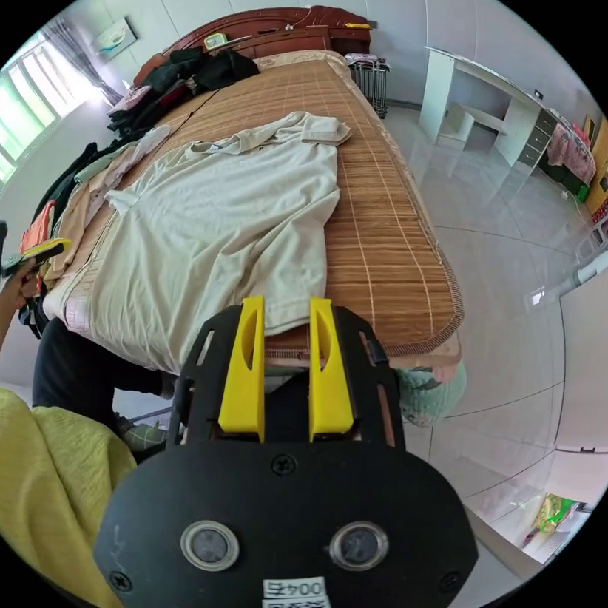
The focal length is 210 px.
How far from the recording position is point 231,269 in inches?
9.09

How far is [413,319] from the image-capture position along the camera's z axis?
0.655 ft

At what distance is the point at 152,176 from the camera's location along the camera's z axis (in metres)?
0.421

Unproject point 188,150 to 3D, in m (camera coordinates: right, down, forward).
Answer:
(-0.306, -0.425, 0.421)

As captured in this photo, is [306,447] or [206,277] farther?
[206,277]

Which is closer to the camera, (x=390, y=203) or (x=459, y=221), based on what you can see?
(x=390, y=203)

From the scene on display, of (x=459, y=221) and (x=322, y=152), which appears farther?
(x=459, y=221)

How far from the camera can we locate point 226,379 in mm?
69

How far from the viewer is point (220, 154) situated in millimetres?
402

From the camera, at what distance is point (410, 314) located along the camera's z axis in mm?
201

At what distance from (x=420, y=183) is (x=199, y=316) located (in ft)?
4.266

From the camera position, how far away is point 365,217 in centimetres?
27.9

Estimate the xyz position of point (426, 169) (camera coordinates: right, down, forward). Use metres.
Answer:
(0.771, -0.829, 1.006)

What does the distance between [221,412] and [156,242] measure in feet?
1.255

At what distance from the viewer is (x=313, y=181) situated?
11.58 inches

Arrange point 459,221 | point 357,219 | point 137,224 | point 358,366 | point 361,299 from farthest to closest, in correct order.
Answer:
1. point 459,221
2. point 137,224
3. point 357,219
4. point 361,299
5. point 358,366

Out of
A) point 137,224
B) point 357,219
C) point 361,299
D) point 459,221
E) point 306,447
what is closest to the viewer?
point 306,447

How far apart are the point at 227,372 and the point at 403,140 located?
172.2 centimetres

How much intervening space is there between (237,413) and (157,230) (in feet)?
1.384

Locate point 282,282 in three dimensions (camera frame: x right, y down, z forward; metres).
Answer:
(-0.023, -0.023, 0.221)

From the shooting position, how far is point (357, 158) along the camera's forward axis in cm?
33.5

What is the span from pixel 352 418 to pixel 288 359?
5.91 inches

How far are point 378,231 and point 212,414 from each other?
0.279m
